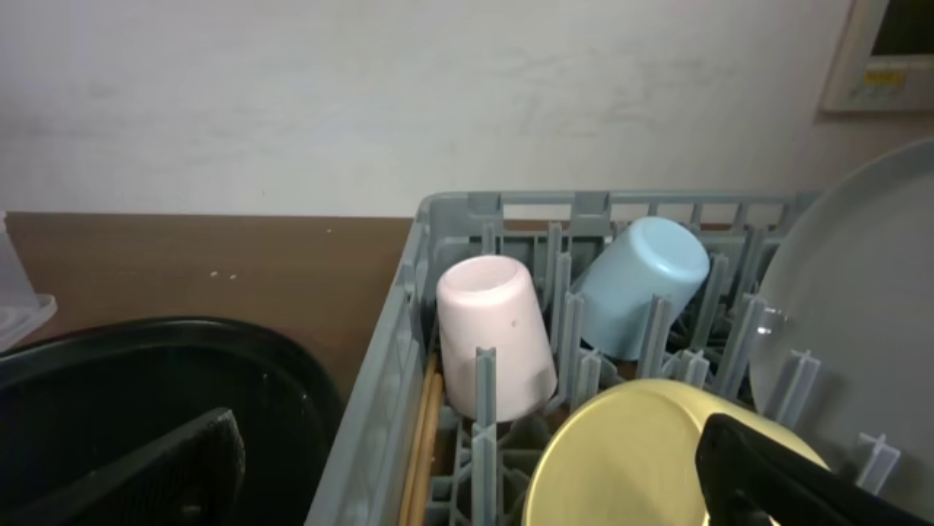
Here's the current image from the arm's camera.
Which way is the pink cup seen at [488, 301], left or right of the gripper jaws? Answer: right
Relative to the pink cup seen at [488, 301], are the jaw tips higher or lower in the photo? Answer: lower
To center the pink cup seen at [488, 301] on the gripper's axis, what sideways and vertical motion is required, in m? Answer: 0.013 m to the right and 0.060 m down
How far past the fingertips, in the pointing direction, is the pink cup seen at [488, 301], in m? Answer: 0.162 m
